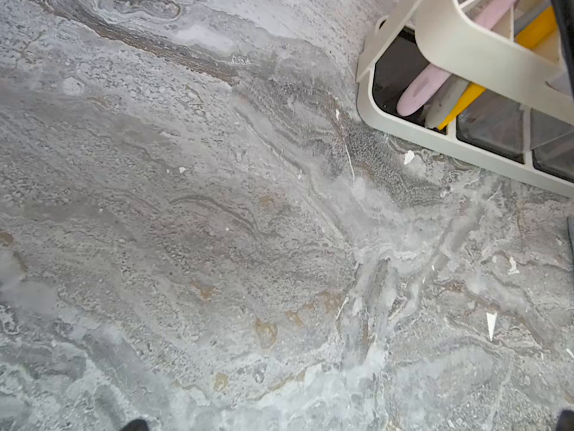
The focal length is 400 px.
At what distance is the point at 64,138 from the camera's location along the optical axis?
23.7 centimetres

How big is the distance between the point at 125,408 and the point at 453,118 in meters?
0.255

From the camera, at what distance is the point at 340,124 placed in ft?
0.923

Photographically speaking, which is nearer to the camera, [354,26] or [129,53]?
[129,53]

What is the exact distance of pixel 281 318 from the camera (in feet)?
0.802

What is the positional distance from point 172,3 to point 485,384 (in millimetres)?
319

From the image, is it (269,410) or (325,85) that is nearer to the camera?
(269,410)

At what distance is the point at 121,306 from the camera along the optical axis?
8.93 inches

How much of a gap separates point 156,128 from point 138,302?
0.093 meters

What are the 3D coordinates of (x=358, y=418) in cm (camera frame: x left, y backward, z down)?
(-4.5, -24.3, 11.5)

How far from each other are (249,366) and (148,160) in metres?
0.123

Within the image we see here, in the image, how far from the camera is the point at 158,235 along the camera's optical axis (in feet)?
0.781

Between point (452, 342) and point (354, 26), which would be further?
point (354, 26)

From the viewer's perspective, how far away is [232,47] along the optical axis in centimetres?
27.2

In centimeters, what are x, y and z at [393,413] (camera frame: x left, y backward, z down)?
(-6.8, -24.9, 11.6)

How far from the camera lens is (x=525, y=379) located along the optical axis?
0.277 m

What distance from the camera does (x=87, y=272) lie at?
0.743 feet

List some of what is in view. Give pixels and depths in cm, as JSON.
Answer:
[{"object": "holder", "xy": [472, 40], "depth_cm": 18.9}]
